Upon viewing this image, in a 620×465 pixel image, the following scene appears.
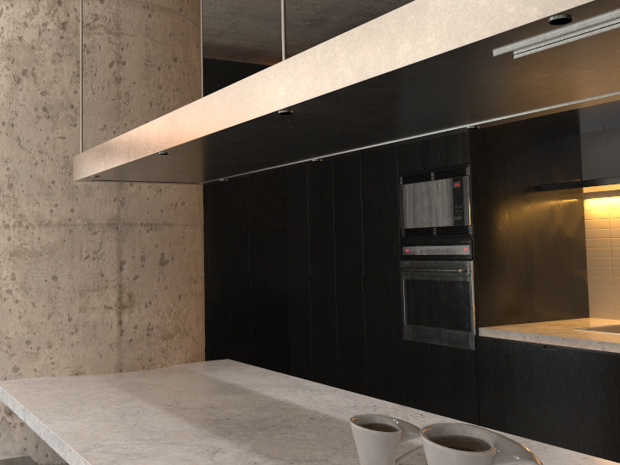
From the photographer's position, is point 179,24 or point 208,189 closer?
point 179,24

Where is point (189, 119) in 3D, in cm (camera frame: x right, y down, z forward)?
(-29, -27, 180)

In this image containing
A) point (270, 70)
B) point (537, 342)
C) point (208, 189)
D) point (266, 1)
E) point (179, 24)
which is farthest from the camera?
point (208, 189)

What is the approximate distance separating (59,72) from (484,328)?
283 centimetres

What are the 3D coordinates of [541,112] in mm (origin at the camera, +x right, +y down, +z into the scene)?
(466, -243, 1540)

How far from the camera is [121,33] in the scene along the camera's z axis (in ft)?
10.1

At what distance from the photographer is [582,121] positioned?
15.2 ft

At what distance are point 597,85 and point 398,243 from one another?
3.88m

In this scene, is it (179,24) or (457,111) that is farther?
(179,24)

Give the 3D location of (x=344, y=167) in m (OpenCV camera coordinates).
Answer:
(0.26, -0.49, 5.69)

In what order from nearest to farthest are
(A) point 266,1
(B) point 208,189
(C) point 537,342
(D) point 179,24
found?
(D) point 179,24 → (C) point 537,342 → (A) point 266,1 → (B) point 208,189

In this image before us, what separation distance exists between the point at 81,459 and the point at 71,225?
4.53 feet

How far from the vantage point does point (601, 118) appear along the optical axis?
14.9 ft

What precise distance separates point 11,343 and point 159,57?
4.39 feet

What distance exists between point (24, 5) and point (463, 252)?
2858 millimetres

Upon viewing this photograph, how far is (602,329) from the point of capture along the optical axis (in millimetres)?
4522

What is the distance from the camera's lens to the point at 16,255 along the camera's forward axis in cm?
301

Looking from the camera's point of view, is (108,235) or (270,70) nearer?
(270,70)

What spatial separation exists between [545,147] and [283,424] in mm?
3415

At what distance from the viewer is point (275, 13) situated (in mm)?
5431

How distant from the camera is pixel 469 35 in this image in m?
1.00

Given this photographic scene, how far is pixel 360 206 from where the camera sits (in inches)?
218

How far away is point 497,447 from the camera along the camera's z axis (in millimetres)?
1467
